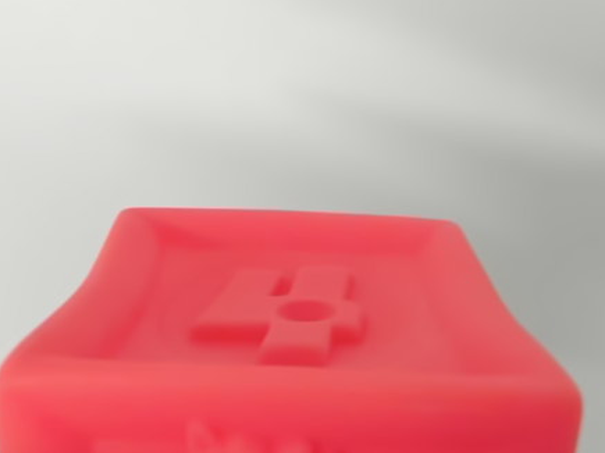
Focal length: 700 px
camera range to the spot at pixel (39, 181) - 256 mm
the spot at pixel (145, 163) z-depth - 254 mm
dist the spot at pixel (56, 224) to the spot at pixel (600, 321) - 208 mm
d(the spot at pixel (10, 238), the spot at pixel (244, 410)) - 218 mm
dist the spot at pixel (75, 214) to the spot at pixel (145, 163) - 33 mm
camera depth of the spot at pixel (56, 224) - 261 mm
